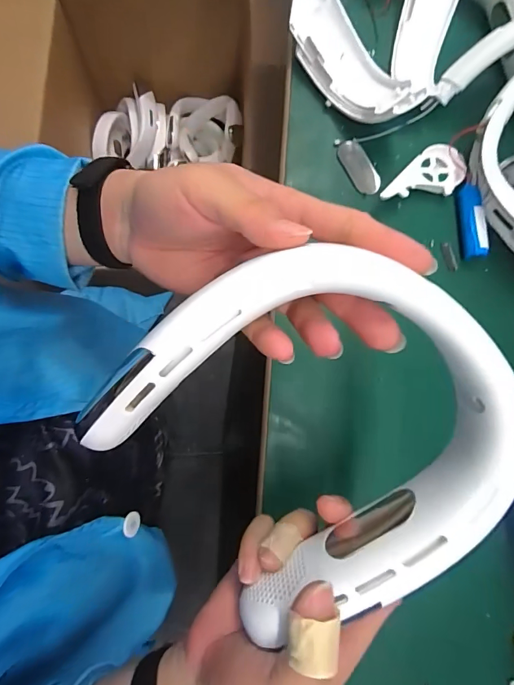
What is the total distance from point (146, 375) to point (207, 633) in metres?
0.181

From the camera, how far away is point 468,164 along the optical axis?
0.375 meters

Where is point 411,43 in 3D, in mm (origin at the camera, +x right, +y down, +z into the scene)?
(148, -294, 389)

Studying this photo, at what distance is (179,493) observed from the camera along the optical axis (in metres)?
0.438

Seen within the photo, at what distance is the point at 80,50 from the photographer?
0.772 m

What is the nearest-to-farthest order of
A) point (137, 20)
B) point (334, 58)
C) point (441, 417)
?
1. point (441, 417)
2. point (334, 58)
3. point (137, 20)

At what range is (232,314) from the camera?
0.597 feet

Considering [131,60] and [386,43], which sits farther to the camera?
[131,60]

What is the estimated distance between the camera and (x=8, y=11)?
27.83 inches

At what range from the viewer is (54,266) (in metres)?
0.274

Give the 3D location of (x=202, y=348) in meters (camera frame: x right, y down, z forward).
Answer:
(-0.028, 0.002, 0.190)

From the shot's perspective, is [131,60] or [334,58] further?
[131,60]

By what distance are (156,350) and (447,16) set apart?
1.443 feet

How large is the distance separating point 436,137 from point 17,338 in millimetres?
400

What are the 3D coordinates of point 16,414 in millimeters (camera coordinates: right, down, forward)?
(-154, 45, 237)

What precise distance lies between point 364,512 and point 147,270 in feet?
0.647

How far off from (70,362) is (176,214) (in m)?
0.185

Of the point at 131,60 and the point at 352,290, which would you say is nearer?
the point at 352,290

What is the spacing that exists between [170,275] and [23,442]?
0.548ft

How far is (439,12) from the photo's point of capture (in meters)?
0.383

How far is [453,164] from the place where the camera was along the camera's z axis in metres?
0.378

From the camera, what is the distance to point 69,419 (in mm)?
293

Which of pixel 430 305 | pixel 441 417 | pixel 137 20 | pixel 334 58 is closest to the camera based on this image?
pixel 430 305
